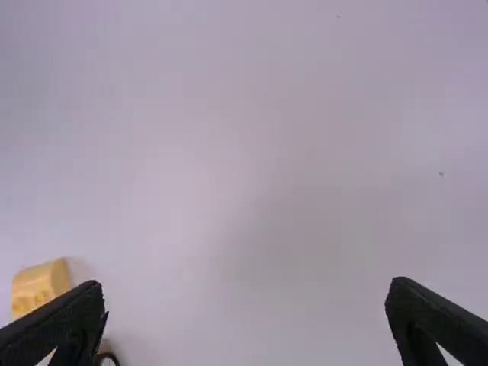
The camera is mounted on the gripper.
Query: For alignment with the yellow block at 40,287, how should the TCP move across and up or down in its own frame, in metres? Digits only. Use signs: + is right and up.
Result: [-0.14, -0.08]
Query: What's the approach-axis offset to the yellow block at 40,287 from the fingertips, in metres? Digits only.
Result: 0.08
